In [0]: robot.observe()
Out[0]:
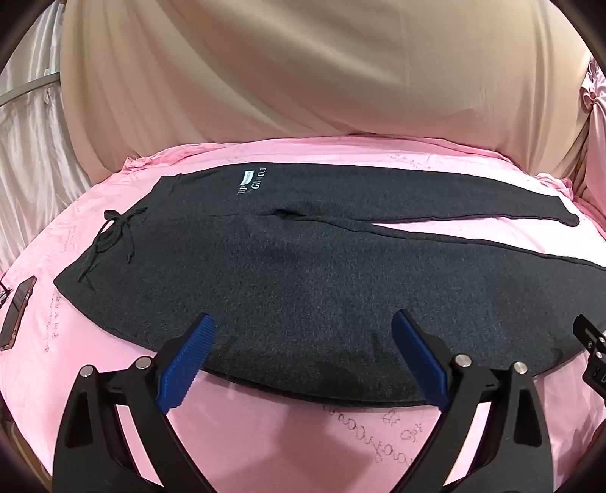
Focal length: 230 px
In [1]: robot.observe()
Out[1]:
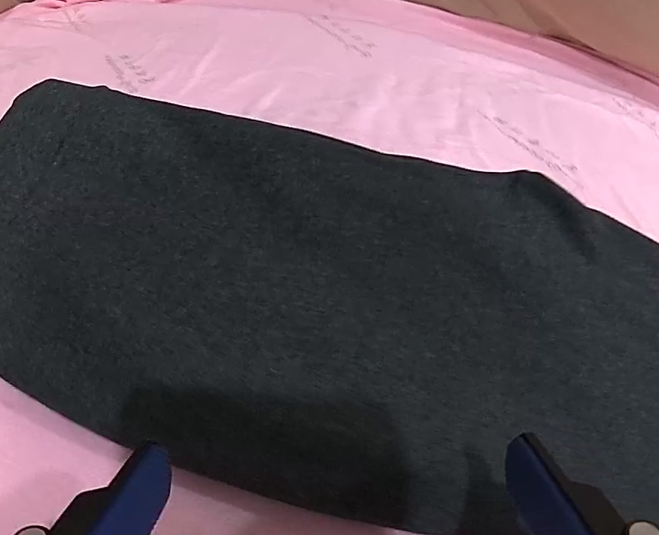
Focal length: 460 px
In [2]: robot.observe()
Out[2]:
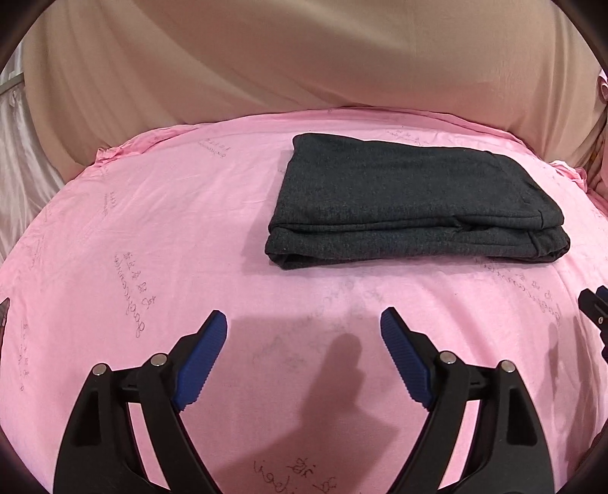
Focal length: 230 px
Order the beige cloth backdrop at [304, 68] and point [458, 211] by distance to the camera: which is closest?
Point [458, 211].
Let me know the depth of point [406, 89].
311 mm.
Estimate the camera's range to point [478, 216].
145 mm.
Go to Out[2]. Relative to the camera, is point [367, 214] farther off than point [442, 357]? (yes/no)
Yes.
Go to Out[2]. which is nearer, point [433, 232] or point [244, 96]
Point [433, 232].
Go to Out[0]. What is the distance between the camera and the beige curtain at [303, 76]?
429 mm.
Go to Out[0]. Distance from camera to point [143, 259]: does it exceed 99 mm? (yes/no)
Yes.
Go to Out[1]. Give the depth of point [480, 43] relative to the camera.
475 mm.
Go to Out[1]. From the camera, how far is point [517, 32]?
498 mm.
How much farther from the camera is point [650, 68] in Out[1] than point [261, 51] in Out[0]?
73 mm.
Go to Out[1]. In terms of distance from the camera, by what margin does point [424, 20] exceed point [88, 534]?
429 mm.
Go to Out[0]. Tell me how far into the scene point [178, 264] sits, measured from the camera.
234 mm.
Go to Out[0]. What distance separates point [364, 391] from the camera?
132 mm.
